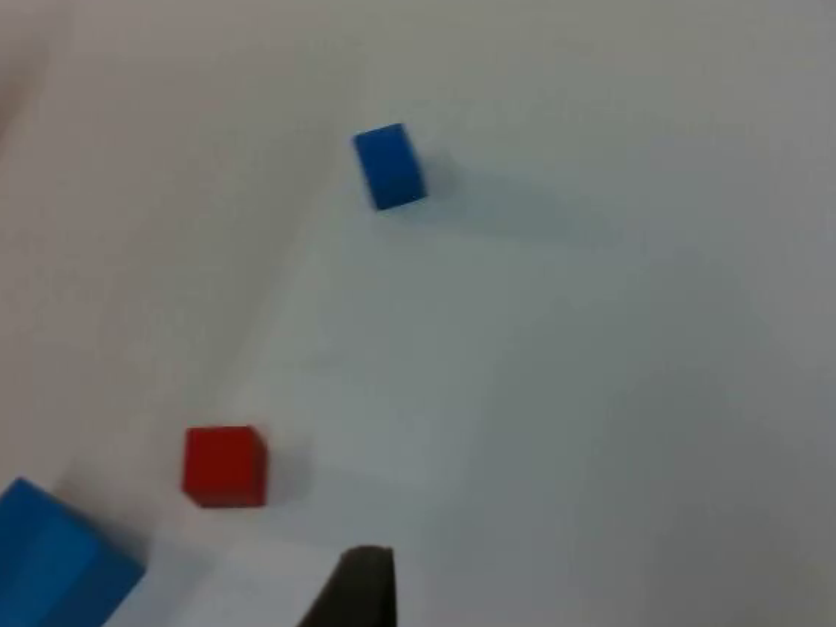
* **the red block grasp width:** 4 cm
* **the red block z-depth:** 38 cm
